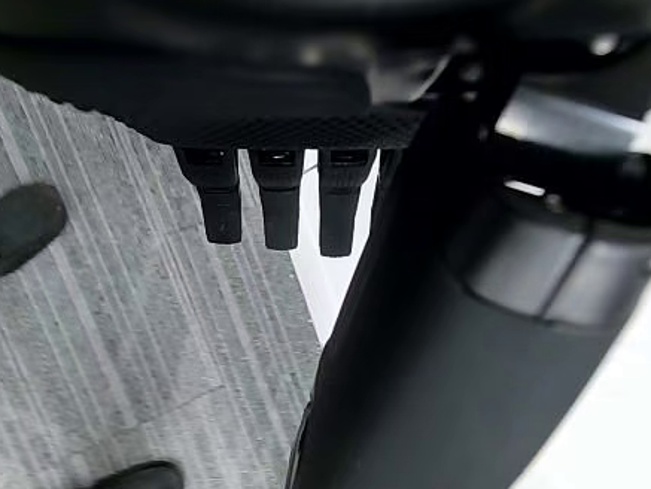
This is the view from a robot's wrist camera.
What distance is the spot at (45, 354) from the camera at? Reply in plain English. Roughly 49.9 centimeters.
distance the spot at (188, 388) and the spot at (29, 474)
Reply in plain English. Best guess: 20.0 centimeters.
For the log: distance between the spot at (155, 51) and the spot at (353, 392)? Reply in plain English. Roughly 4.5 centimeters in a straight line.
Give the depth of the spot at (60, 483) relative to the camera. Reply in plain English. Roughly 49.5 centimeters.
I need to know: is the spot at (252, 410) nearer the camera than the spot at (353, 392) is? Nope
Would you say the spot at (155, 51) or the spot at (188, 388) is farther from the camera? Reply in plain English. the spot at (188, 388)
What's the 3D distance the spot at (252, 410) to the spot at (45, 354)? Reply in plain English. It comes to 26.4 centimeters.
